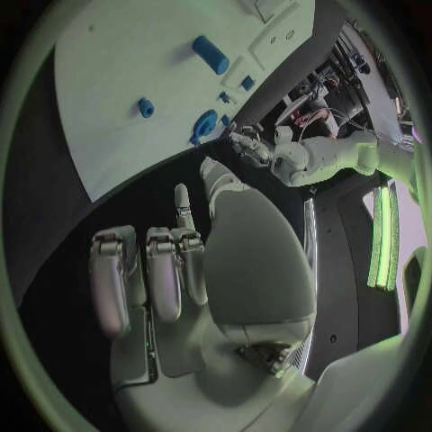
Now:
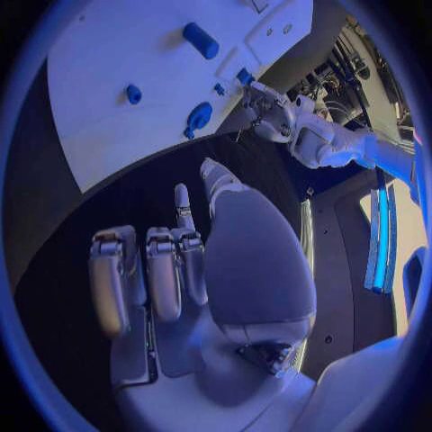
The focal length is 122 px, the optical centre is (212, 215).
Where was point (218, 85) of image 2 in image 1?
[223, 94]
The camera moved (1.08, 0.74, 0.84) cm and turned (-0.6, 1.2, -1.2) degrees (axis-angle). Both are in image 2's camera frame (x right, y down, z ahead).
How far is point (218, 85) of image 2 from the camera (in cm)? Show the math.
Same point in image 1: (223, 94)
Lens distortion: small
Without the rotation = (223, 94) rotated by (0.6, -1.2, 1.2) degrees = (223, 92)
Disparity in y = 92 − 85 = 7 px, too small to triangulate
Estimated depth ≈ 18.3 cm
